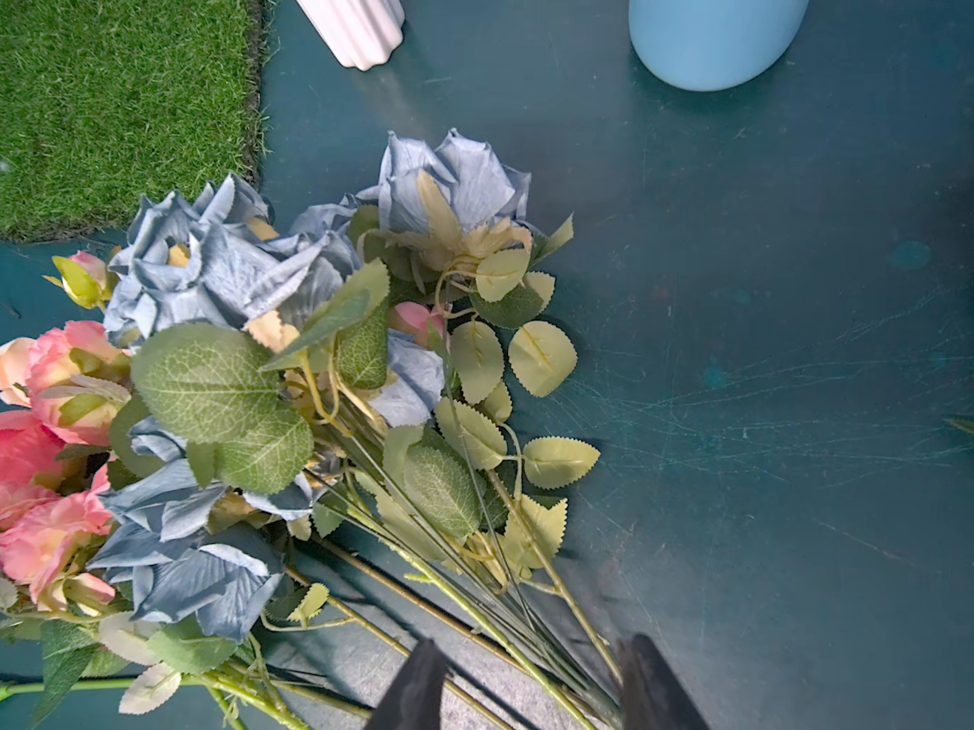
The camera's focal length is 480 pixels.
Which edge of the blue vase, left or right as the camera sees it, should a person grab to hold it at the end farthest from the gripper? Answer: Right.
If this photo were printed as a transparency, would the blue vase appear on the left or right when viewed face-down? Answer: Left.
